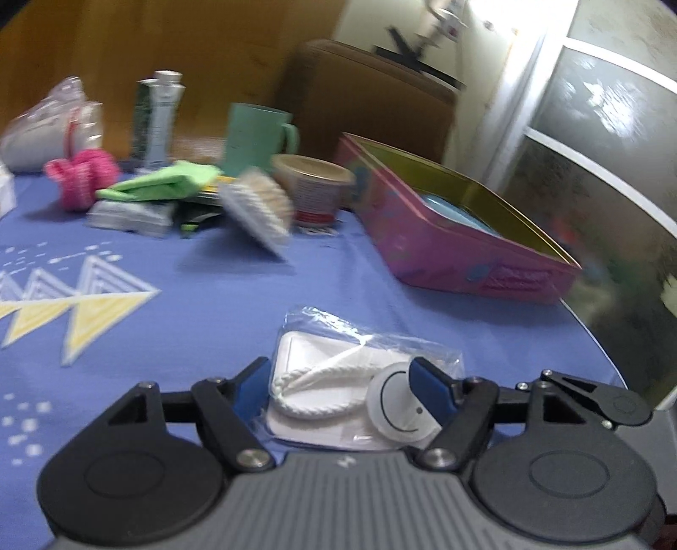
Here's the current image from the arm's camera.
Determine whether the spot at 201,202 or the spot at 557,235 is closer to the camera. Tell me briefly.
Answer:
Closer: the spot at 201,202
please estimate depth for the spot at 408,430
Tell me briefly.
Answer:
I'd say 13.5 centimetres.
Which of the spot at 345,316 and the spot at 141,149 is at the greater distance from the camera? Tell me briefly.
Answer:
That's the spot at 141,149.
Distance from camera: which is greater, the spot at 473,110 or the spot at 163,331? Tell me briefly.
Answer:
The spot at 473,110 is farther.
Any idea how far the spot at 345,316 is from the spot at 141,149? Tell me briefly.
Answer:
Around 32.5 centimetres, point to point.
